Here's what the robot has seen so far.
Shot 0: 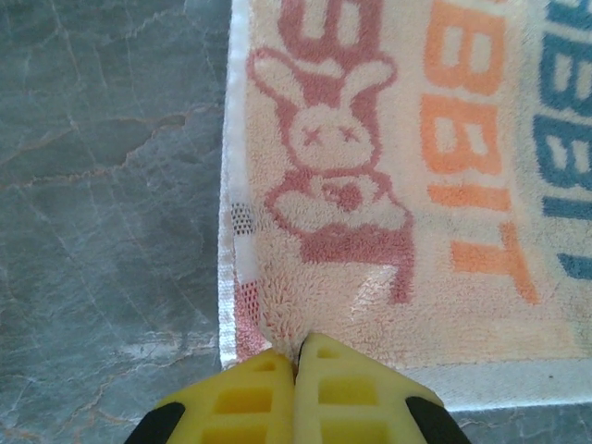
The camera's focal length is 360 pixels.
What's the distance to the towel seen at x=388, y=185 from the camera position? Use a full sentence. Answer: The distance between the lens and the towel seen at x=388, y=185 is 13.3 cm.
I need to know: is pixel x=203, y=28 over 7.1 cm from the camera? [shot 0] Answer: yes
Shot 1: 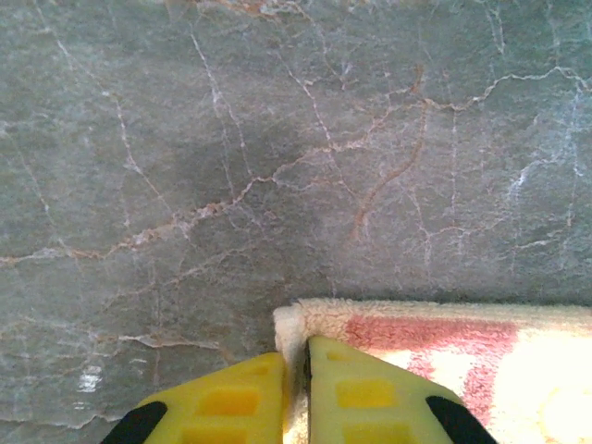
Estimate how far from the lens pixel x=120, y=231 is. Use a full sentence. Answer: Seen from the camera, pixel x=120, y=231 lies at a depth of 8.4 cm.
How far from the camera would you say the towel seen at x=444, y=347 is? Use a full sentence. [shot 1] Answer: The scene depth at the towel seen at x=444, y=347 is 9.6 cm.
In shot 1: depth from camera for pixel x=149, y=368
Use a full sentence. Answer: Pixel x=149, y=368 lies at roughly 9.0 cm from the camera.
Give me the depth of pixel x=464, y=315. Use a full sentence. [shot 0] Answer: Pixel x=464, y=315 appears at a camera distance of 12.7 cm.
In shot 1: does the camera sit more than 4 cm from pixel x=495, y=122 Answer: yes
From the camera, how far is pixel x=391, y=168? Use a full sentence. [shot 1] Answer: The scene depth at pixel x=391, y=168 is 9.2 cm.
